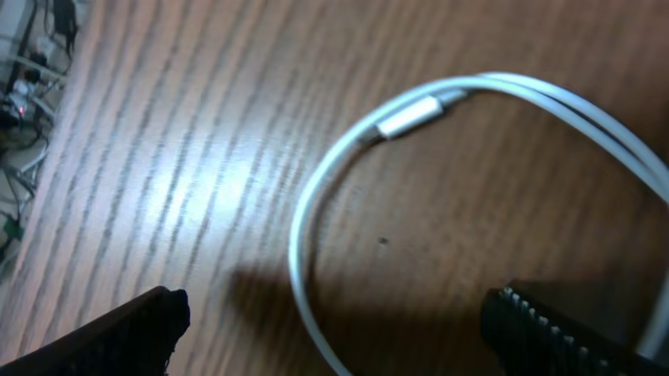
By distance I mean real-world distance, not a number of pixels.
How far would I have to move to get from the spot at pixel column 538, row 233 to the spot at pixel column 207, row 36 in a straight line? 11.9 cm
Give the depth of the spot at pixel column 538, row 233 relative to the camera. 9.7 cm
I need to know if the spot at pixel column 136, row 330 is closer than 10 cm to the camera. Yes
